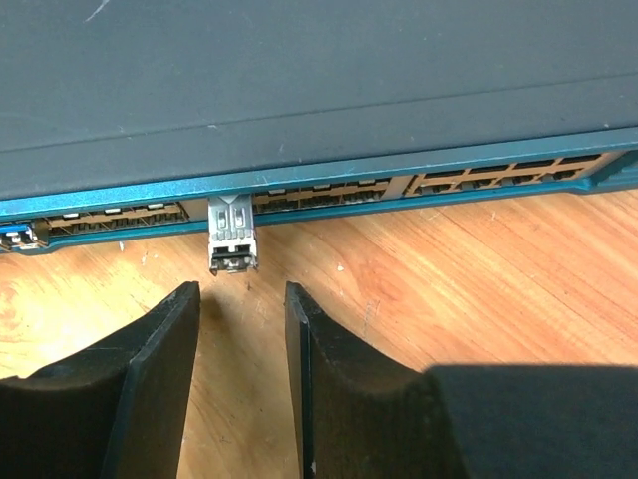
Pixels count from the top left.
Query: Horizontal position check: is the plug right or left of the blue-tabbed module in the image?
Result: right
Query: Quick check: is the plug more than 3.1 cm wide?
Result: nope
